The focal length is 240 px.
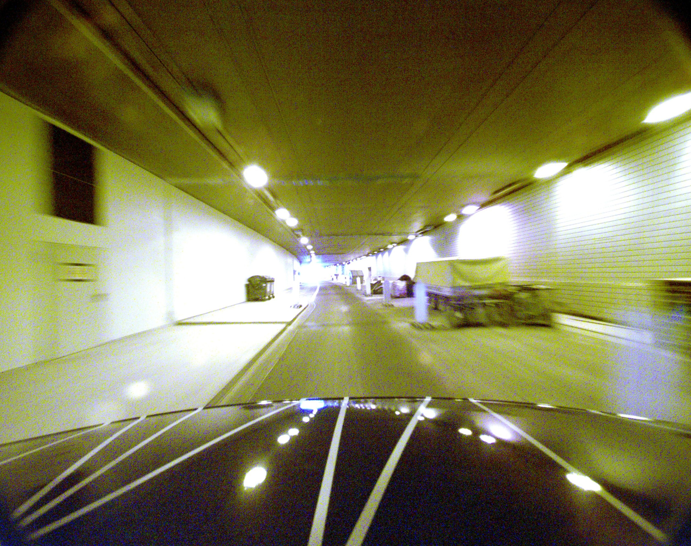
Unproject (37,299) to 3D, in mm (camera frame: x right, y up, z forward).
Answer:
(-5202, -398, 4087)

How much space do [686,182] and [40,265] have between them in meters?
11.8

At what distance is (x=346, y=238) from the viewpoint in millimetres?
18075

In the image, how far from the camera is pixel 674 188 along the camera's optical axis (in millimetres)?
4780

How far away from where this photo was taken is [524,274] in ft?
28.5

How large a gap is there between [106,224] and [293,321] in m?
5.31

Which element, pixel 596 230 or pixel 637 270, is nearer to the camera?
pixel 637 270

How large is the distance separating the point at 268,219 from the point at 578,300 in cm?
1177

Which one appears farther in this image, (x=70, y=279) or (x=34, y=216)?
(x=70, y=279)

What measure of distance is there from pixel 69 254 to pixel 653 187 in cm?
1174

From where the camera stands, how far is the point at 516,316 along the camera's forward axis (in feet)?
20.7

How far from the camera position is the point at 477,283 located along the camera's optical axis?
762 cm

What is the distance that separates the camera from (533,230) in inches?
325

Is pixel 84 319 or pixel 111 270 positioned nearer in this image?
pixel 84 319

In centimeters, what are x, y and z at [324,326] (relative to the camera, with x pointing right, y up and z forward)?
(-73, -165, 794)

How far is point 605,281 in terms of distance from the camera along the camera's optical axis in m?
6.05

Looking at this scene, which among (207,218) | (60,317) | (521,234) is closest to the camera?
(60,317)

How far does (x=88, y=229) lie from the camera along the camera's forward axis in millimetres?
4944

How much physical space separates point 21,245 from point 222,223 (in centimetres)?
709

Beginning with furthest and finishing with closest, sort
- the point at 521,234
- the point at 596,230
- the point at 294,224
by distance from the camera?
the point at 294,224
the point at 521,234
the point at 596,230

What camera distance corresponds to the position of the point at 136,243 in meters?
6.07

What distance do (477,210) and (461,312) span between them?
6471 mm

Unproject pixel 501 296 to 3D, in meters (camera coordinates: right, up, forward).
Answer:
(4.95, -0.68, 7.78)
